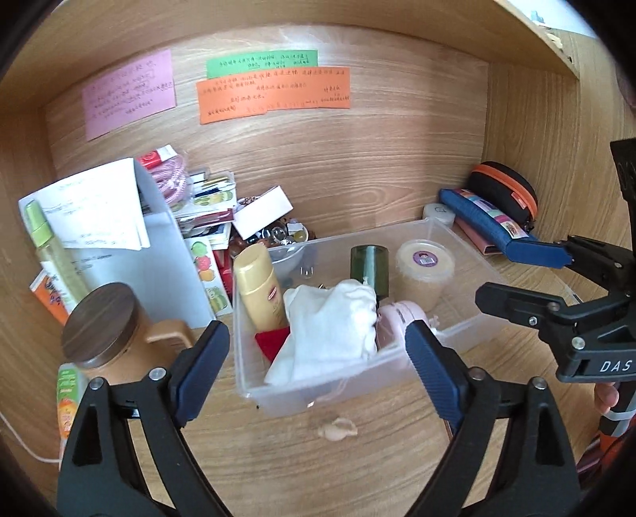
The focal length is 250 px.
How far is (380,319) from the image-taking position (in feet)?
0.66

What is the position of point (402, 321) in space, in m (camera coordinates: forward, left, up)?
(0.188, -0.069, -0.053)

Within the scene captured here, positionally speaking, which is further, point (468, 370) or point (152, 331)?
point (152, 331)

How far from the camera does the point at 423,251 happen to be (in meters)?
0.26

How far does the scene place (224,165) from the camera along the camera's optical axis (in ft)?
0.99

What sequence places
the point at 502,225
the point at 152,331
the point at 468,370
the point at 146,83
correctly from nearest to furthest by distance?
the point at 468,370 → the point at 152,331 → the point at 146,83 → the point at 502,225

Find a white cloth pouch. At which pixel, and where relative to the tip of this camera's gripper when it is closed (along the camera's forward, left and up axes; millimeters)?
[334, 326], offset (36, -12, -13)

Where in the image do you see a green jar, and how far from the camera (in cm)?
[369,267], 24.4 cm

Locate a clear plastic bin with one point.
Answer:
[350, 382]

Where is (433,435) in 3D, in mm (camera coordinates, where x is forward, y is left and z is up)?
(155, -101, -156)

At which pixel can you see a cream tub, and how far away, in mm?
[423, 271], 235 mm

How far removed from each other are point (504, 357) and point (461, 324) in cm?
12.1

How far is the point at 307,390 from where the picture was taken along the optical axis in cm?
15.4

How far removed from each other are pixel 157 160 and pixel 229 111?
0.373 ft

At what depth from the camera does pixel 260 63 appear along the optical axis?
0.764 feet

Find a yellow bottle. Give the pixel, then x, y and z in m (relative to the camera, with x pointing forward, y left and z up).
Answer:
(258, 290), at (0.206, 0.051, -0.029)

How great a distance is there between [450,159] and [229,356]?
1.622 ft

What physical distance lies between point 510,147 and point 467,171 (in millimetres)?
118

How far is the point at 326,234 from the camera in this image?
0.41 metres

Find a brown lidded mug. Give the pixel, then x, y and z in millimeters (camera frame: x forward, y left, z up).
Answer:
[115,338], at (118, 138, -55)

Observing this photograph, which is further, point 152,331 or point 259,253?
point 259,253

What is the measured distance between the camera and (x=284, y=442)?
0.540 ft

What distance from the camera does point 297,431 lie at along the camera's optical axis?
17.3 centimetres
